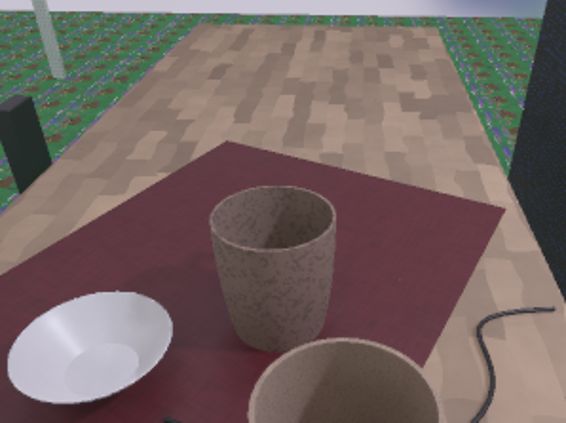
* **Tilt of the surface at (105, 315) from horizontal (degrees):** 45
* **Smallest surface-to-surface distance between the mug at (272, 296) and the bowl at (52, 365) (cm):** 4.4
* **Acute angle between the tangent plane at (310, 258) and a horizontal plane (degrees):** 89
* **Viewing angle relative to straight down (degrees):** 59
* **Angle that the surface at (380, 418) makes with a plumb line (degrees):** 1
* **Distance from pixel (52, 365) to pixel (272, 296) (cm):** 17.6
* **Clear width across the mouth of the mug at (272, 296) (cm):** 9.0
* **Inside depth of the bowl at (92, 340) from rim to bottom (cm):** 2.9
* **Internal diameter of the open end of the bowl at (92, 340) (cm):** 11.2
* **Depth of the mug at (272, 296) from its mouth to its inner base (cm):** 10.2
